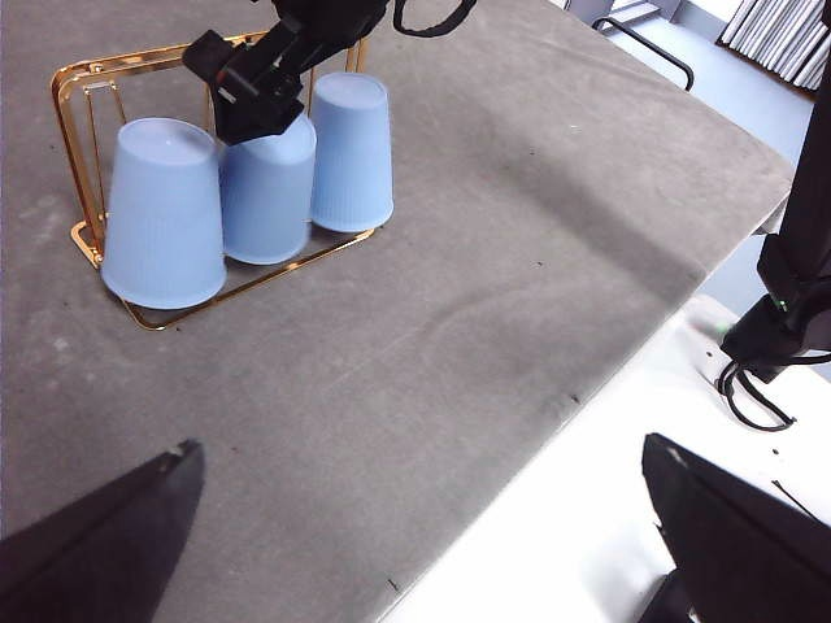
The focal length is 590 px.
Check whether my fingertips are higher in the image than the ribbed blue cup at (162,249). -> No.
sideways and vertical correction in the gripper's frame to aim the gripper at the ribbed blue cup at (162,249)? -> 0.171 metres to the left, 0.025 metres down.
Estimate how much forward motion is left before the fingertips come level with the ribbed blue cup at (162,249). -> 0.269 metres.
